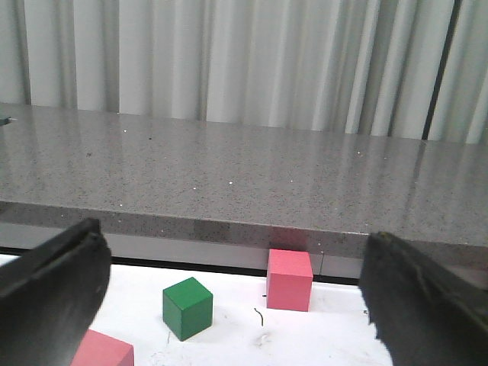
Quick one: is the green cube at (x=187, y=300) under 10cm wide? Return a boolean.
true
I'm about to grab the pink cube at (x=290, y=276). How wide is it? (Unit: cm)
6.1
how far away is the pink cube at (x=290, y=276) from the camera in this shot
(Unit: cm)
51.7
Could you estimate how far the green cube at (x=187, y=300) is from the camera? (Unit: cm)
47.0
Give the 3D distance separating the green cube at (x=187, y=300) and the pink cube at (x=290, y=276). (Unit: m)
0.144
